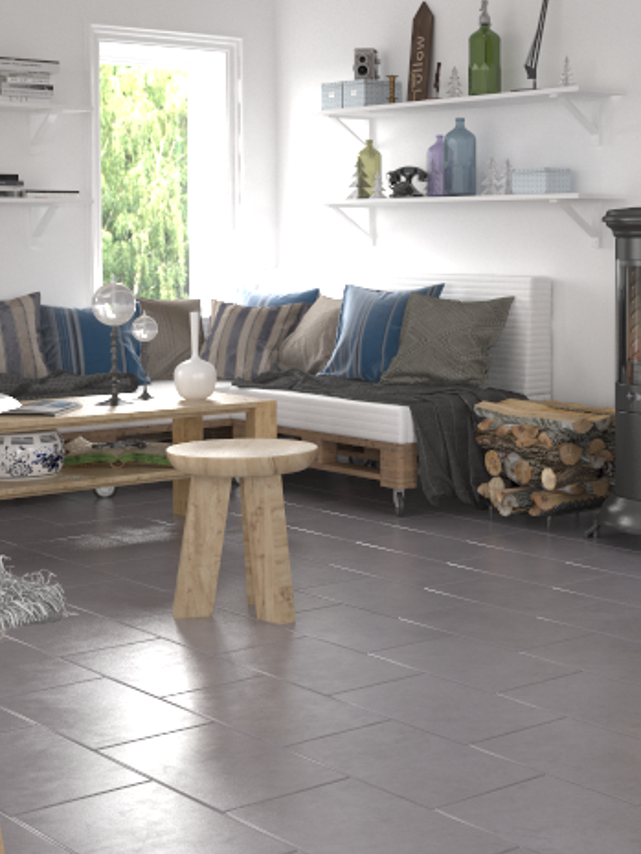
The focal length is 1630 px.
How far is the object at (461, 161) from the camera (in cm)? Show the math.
Edge pixels: (459, 117), (459, 195)
Physical span ≈ 33.4 cm
Span in pixels = 195 − 117 = 78 px
Distance from the camera = focal length × physical span / span in pixels = 1630 × 33.4 / 78 = 698.0 cm
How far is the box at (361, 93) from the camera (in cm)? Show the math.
Edge pixels: (321, 97), (399, 89)
Physical span ≈ 35.9 cm
Span in pixels = √((399 − 321)² + (97 − 89)²) = 78 px
Distance from the camera = focal length × physical span / span in pixels = 1630 × 35.9 / 78 = 750.2 cm
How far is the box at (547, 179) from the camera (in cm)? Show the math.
Edge pixels: (512, 182), (574, 180)
Physical span ≈ 25.4 cm
Span in pixels = √((574 − 512)² + (182 − 180)²) = 62 px
Distance from the camera = focal length × physical span / span in pixels = 1630 × 25.4 / 62 = 667.8 cm
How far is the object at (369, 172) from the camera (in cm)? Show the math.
Edge pixels: (371, 138), (365, 199)
Physical span ≈ 27.5 cm
Span in pixels = √((371 − 365)² + (199 − 138)²) = 61 px
Distance from the camera = focal length × physical span / span in pixels = 1630 × 27.5 / 61 = 734.8 cm
